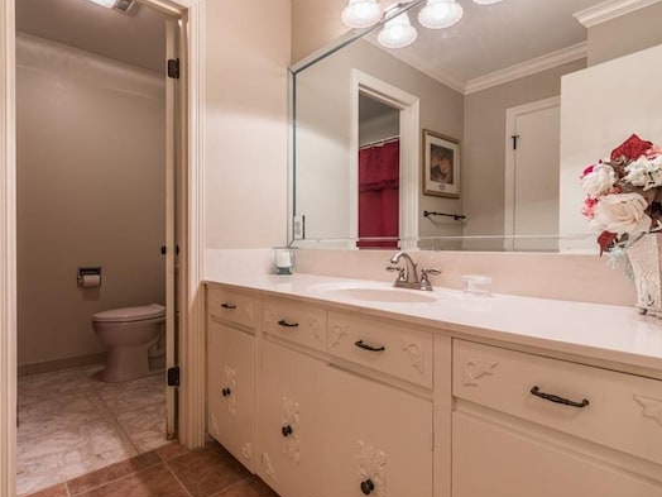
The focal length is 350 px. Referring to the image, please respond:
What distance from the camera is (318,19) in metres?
1.90

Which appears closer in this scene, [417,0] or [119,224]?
[417,0]

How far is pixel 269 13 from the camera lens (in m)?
1.95

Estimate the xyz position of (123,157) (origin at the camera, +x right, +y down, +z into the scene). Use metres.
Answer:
(-1.67, -0.73, 2.79)

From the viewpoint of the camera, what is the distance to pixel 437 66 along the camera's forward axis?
1.49 metres

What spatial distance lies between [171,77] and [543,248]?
5.70ft

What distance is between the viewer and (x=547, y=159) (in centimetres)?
116

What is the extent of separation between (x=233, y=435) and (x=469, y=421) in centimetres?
108

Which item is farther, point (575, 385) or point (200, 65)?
point (200, 65)

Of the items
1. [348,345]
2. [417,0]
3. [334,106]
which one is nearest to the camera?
[348,345]

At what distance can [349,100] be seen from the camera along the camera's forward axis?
1.85m

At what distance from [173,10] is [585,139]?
1.74m

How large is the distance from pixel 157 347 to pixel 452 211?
2.38 m

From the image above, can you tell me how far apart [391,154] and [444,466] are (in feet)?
4.16

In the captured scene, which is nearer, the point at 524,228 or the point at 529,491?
the point at 529,491

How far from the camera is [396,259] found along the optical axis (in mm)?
1383

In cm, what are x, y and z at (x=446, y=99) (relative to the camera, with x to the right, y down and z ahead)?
(46, -60, 144)

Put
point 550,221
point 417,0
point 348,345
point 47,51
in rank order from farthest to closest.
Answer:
point 47,51 > point 417,0 > point 550,221 > point 348,345

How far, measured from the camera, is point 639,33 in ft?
3.31

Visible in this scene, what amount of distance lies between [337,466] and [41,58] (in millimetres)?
3200

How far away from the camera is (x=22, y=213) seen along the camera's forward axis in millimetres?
2358

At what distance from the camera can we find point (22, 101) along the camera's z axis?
7.70ft

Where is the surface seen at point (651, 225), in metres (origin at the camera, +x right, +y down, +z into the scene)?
(0.67, -0.05, 0.76)
